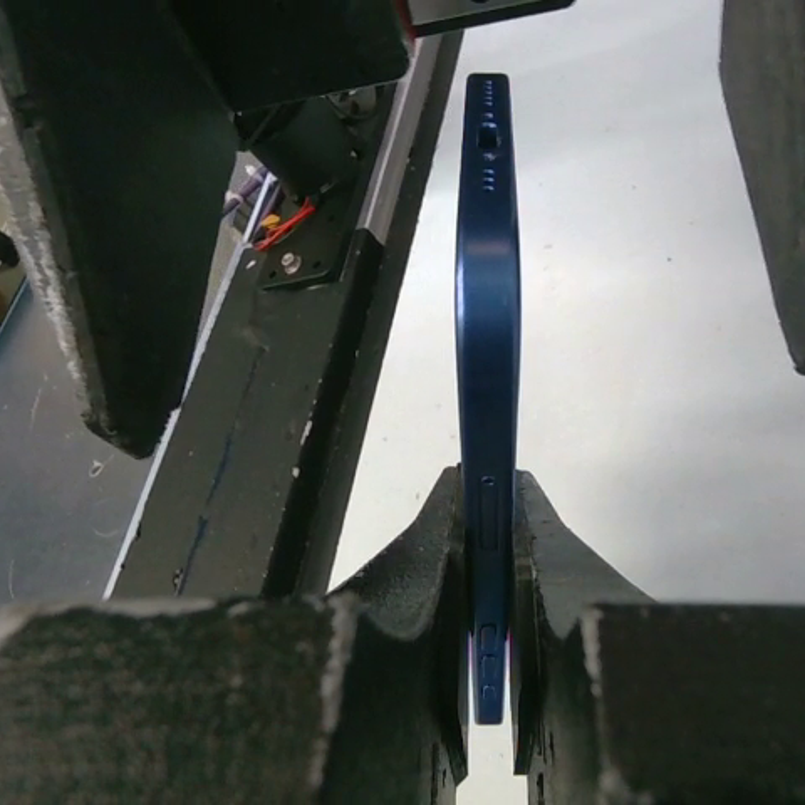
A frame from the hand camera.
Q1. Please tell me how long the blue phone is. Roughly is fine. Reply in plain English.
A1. I'd put the blue phone at 13 cm.

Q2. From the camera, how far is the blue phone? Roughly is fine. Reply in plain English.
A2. Approximately 8 cm.

